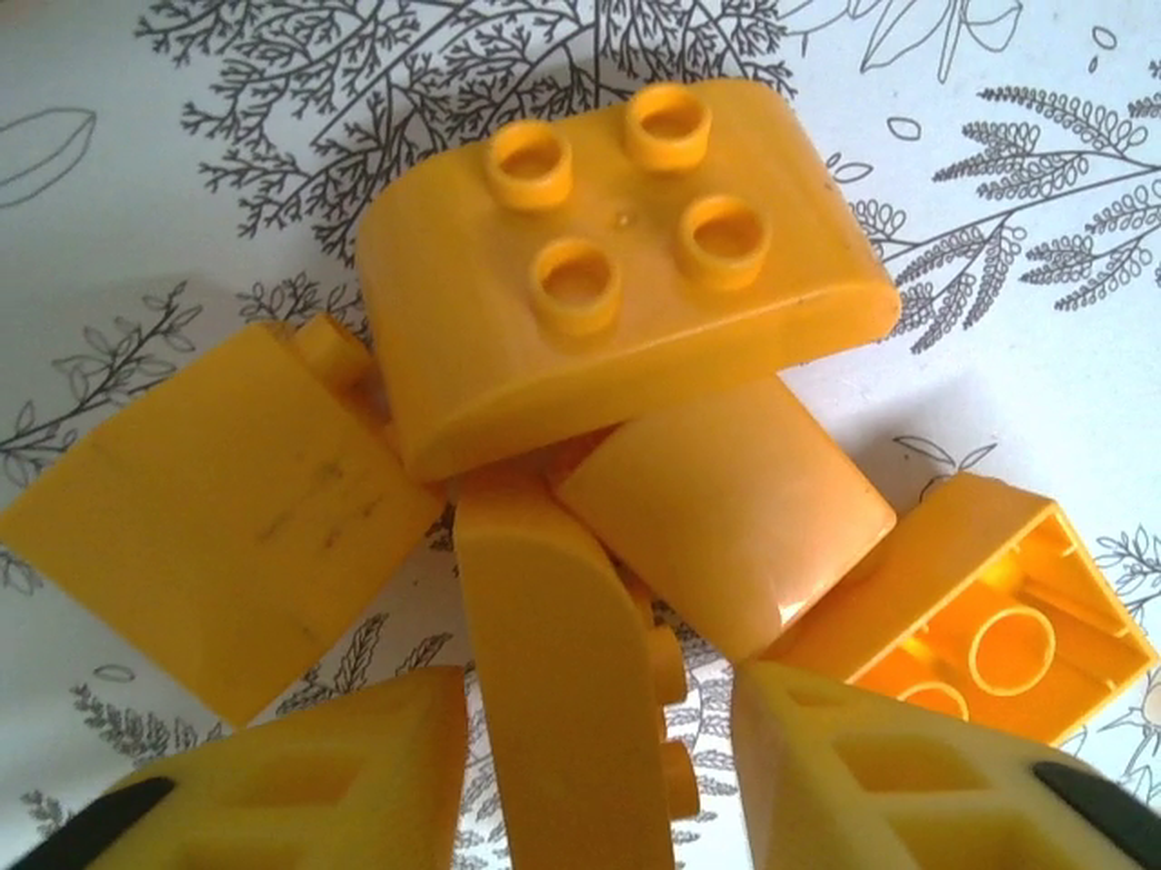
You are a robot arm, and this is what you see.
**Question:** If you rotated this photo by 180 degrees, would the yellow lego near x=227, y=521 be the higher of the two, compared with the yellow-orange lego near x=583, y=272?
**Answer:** yes

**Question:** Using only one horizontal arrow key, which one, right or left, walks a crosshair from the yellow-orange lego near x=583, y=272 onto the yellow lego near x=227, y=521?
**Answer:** left

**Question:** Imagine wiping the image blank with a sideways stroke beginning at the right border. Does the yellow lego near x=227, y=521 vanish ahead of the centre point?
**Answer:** no

